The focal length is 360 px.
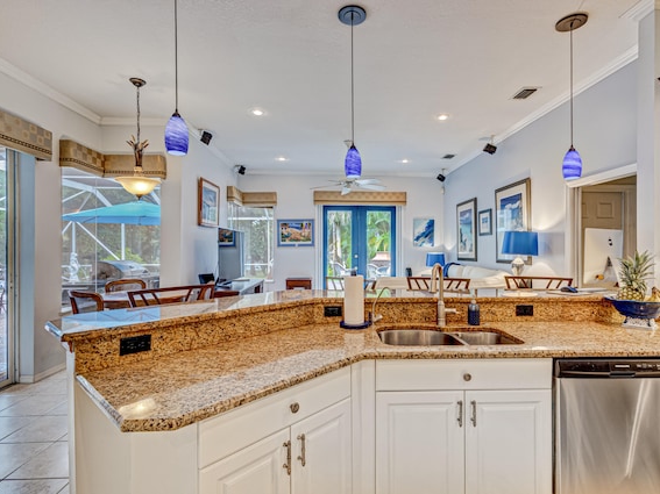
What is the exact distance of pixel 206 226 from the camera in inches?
207

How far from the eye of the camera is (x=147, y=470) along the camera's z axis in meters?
1.06

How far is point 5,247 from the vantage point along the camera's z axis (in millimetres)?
3449

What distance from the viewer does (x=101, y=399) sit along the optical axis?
3.85ft

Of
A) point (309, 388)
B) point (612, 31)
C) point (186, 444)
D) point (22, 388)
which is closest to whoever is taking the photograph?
point (186, 444)

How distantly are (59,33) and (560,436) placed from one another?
3954 millimetres

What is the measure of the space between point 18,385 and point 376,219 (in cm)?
586

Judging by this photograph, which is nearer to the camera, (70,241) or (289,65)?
(289,65)

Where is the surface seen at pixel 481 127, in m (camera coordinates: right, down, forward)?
(1.97, -1.56, 4.54)

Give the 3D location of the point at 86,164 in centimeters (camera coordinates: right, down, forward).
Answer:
(-266, -91, 405)

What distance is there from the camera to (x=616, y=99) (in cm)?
289

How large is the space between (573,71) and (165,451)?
154 inches

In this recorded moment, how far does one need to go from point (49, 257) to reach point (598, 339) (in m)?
4.62

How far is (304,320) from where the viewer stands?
220 cm

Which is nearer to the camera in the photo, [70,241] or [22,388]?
[22,388]

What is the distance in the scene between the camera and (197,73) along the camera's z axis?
3189 mm

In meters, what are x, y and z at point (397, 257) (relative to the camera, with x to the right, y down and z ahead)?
(1.42, 0.22, 7.38)

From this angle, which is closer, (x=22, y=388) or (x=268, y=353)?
(x=268, y=353)

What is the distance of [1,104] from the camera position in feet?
10.2

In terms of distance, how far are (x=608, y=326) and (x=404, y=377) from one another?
1428 mm

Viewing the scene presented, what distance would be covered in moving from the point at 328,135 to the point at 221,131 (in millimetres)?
1431

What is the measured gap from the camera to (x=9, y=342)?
3.49 metres

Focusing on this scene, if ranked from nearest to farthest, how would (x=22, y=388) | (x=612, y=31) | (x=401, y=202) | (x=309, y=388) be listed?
(x=309, y=388) → (x=612, y=31) → (x=22, y=388) → (x=401, y=202)
